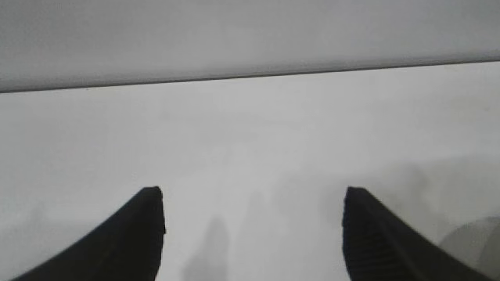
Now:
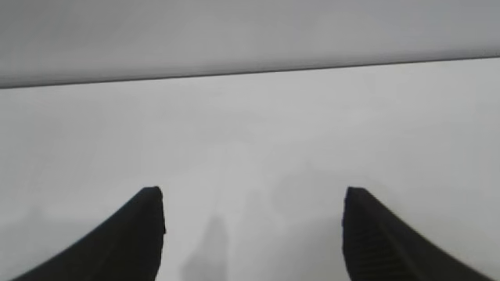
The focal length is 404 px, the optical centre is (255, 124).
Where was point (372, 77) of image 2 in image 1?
[373, 80]
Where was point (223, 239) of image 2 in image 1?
[224, 241]
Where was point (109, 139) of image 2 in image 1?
[112, 142]
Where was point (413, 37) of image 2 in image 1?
[414, 41]
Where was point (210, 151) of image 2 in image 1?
[212, 153]
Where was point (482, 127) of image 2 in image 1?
[484, 130]
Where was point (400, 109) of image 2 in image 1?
[401, 112]
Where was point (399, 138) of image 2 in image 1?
[400, 141]
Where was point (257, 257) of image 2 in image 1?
[257, 258]
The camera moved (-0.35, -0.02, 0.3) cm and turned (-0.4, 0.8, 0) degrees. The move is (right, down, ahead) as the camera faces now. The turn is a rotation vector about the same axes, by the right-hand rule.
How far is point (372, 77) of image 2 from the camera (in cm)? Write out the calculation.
Same point in image 1: (373, 80)
Lens distortion: small
Without the rotation = (373, 80) rotated by (0.4, -0.8, 0) degrees = (367, 77)
Shift in x = 367 - 372 = -5 px, too small to triangulate
Depth by eye ~ 36.1 cm
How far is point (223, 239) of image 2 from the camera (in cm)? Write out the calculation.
Same point in image 1: (224, 241)
Lens distortion: small
Without the rotation = (224, 241) rotated by (0.4, -0.8, 0) degrees = (218, 238)
Shift in x = 218 - 223 = -5 px, too small to triangulate
Depth by eye ~ 26.7 cm
